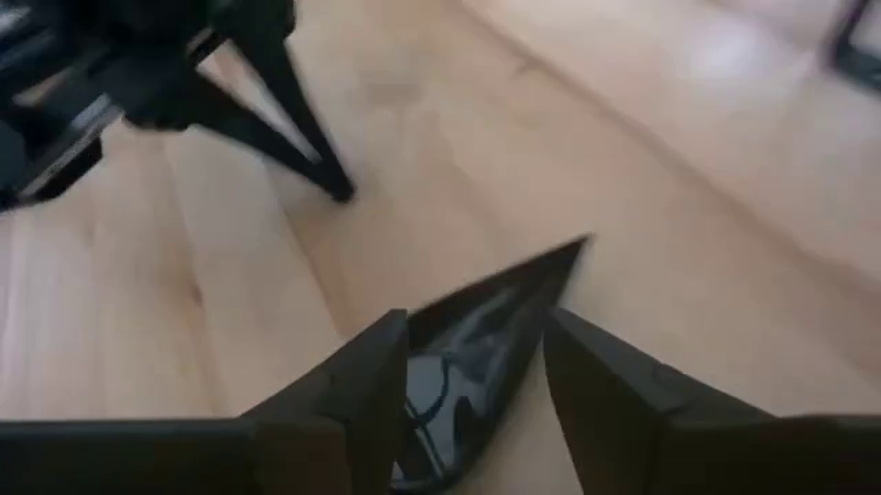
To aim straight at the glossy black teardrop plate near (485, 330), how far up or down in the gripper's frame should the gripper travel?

Down by 0.02 m

